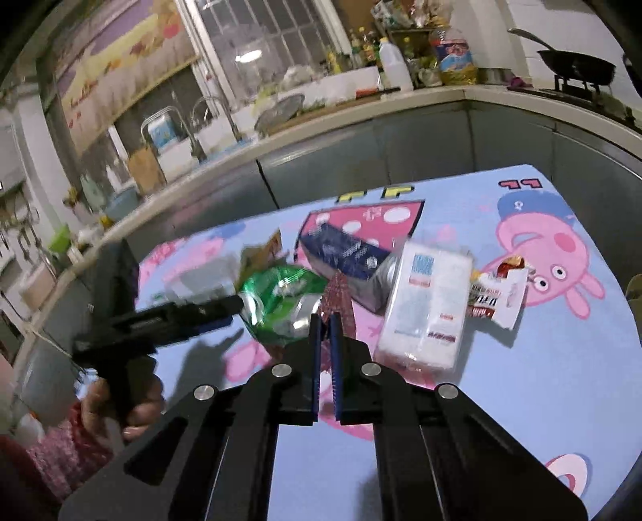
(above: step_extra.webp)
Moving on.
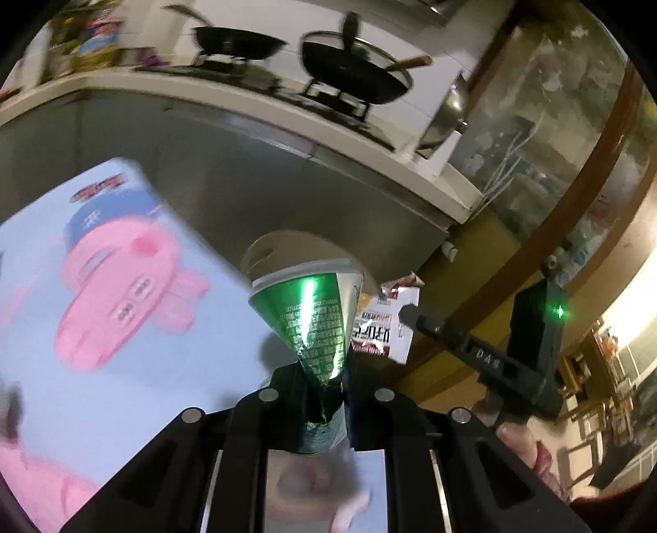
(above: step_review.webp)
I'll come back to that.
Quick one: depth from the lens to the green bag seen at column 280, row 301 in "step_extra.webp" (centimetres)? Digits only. 23.1
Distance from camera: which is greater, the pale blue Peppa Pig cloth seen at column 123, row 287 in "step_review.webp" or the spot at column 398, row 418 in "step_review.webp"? pale blue Peppa Pig cloth seen at column 123, row 287 in "step_review.webp"
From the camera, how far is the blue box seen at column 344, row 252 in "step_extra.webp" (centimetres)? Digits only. 24.5
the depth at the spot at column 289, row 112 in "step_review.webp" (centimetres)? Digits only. 39.6
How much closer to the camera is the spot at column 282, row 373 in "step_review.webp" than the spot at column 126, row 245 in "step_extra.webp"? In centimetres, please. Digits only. 9.6
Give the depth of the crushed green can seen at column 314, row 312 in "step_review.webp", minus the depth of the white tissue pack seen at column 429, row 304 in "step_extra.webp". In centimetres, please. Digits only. -6.8
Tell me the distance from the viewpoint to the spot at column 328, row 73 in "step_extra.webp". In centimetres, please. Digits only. 99.9
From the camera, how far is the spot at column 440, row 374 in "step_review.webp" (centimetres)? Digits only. 49.4
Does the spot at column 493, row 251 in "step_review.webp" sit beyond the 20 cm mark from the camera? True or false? true
